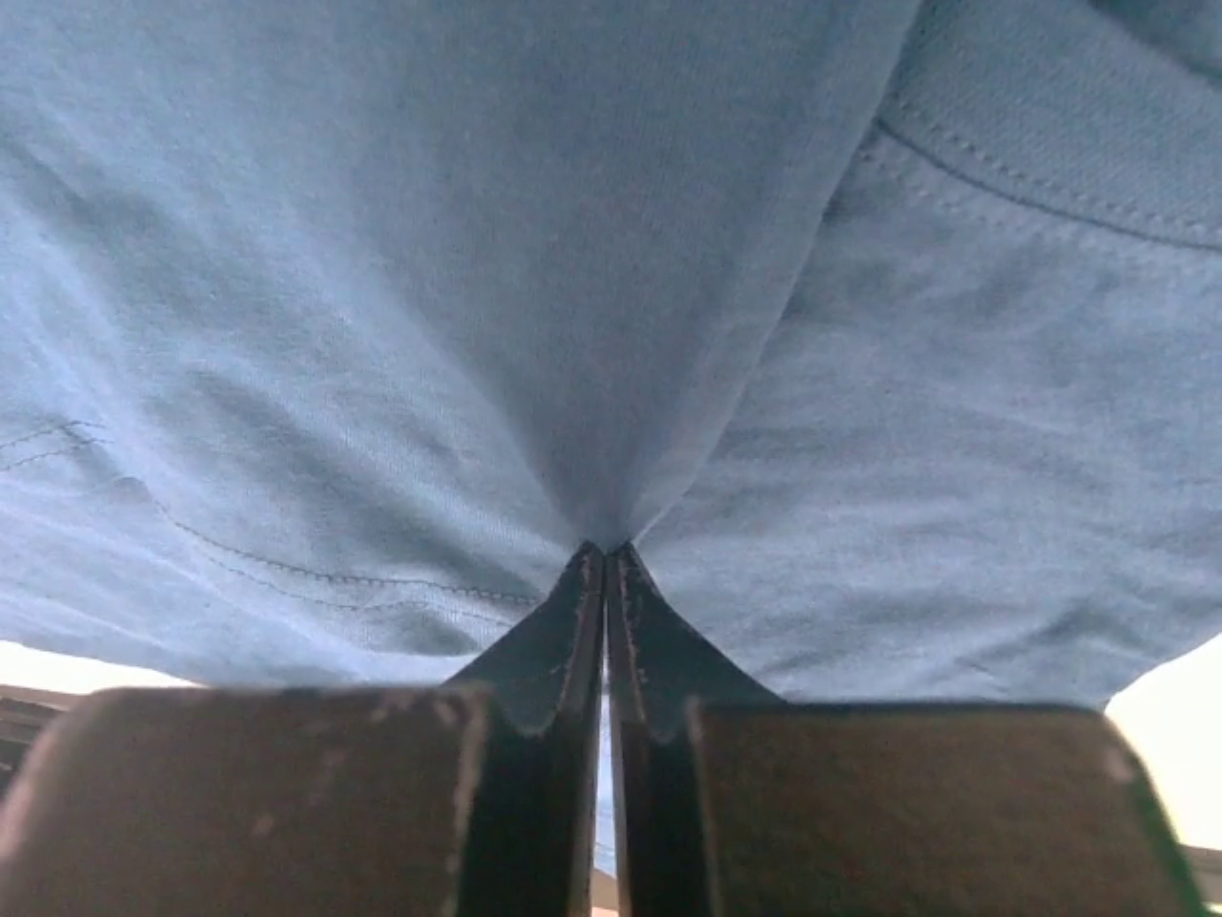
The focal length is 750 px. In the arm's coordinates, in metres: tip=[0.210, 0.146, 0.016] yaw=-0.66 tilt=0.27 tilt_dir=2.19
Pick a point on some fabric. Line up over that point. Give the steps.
Fabric: pixel (573, 287)
Spot straight below the gripper: (606, 556)
Offset right in the image: about -0.003 m
Offset up in the image: about 0.063 m
Image right, in the arm's axes = (cos(yaw), sin(yaw)) = (cos(-0.66), sin(-0.66)) = (0.790, -0.613)
Image up, in the arm's axes = (-sin(yaw), cos(yaw)) = (0.613, 0.790)
Move = offset right * image right + offset up * image up = -0.003 * (0.790, -0.613) + 0.063 * (0.613, 0.790) = (0.036, 0.052) m
New position = tip + move = (0.210, 0.146) + (0.036, 0.052) = (0.246, 0.198) m
Length of the move = sqrt(0.036^2 + 0.052^2) = 0.063 m
Lined up before the move (within 0.02 m)? 0.063 >= 0.02, so no
